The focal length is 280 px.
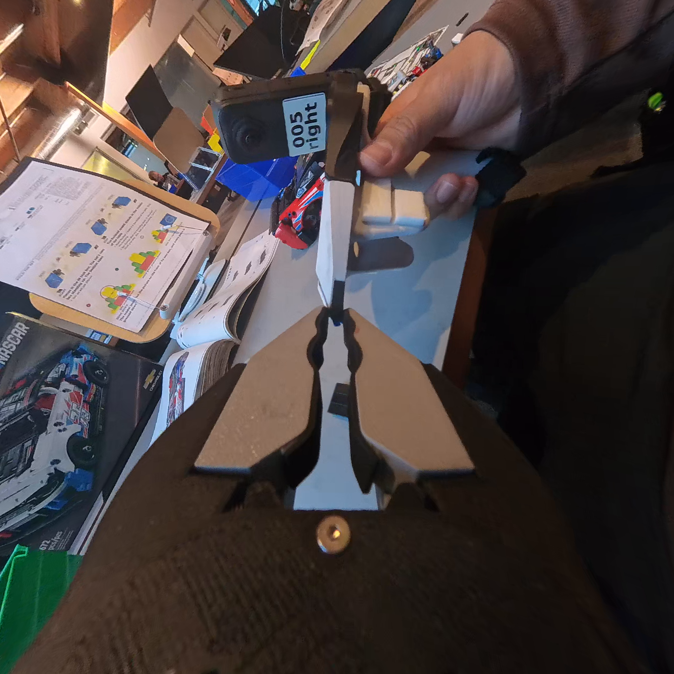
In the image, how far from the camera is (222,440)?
2.76 inches

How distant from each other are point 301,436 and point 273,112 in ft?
0.722

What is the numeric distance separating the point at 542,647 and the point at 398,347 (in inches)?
2.96

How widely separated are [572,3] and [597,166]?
3.391 ft

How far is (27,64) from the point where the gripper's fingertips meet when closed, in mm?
8043

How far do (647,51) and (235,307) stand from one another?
437 mm

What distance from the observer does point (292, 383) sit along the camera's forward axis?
87 millimetres

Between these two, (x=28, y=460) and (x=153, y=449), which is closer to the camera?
(x=153, y=449)

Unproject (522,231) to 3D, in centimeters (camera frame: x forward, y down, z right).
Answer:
(28.3, -10.5, 18.6)

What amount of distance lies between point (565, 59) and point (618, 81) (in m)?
0.038

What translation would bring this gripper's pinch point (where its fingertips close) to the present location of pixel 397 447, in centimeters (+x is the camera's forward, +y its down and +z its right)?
(-8.4, 4.2, 1.5)

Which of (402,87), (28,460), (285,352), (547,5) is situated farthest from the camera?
(28,460)

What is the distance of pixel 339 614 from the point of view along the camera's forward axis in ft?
0.135

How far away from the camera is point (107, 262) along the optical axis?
0.561 meters

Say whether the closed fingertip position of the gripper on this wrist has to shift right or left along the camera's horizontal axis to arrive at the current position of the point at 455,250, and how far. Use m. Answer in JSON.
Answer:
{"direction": "right", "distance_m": 0.087}

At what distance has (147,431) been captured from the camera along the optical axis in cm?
53.4

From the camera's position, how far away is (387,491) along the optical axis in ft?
0.239

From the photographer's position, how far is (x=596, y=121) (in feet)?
2.996

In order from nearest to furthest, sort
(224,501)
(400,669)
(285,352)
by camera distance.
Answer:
1. (400,669)
2. (224,501)
3. (285,352)

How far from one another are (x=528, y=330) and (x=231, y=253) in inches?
25.88

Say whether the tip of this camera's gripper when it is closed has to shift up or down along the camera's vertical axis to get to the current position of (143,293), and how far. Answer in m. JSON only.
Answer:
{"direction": "up", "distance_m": 0.072}

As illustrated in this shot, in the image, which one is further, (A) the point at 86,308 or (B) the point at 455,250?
(A) the point at 86,308

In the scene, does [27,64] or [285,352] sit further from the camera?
[27,64]

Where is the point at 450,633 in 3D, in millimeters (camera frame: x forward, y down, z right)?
(40, 42, 16)

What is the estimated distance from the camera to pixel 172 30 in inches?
195.06

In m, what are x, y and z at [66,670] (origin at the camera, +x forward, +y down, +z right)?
(0.037, 0.043, -0.035)

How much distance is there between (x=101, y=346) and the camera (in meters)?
0.553
